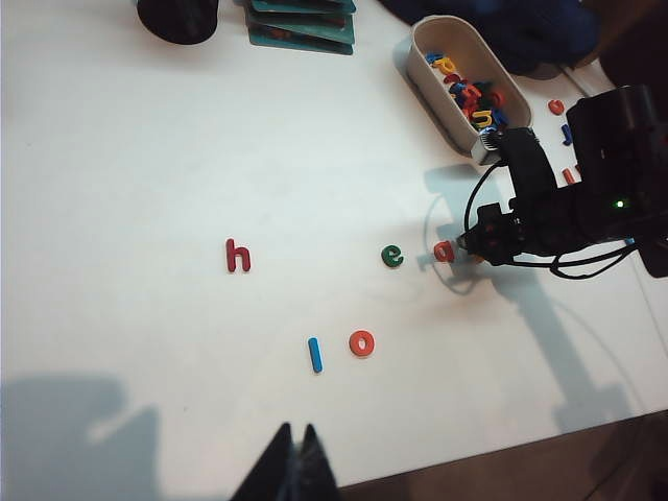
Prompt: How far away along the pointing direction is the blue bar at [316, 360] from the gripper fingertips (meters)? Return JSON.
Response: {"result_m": 0.27}

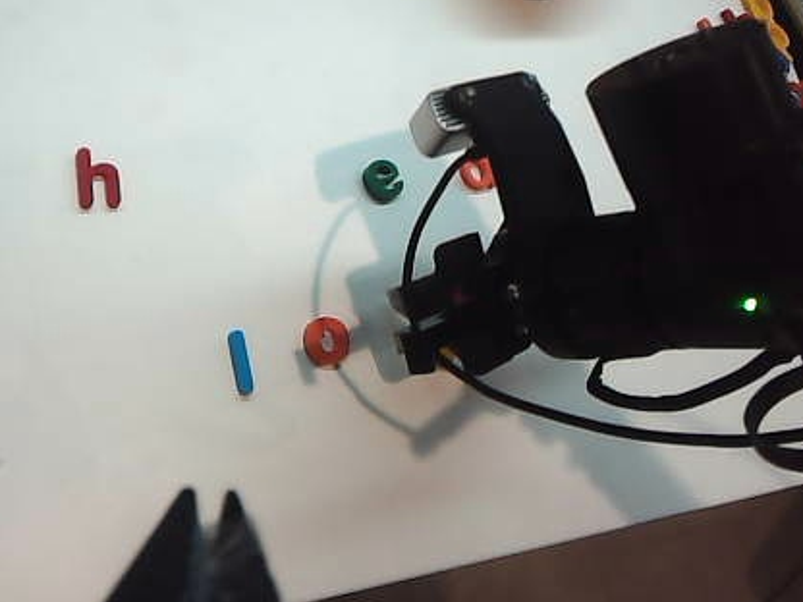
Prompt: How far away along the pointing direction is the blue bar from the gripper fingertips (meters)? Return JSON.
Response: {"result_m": 0.27}

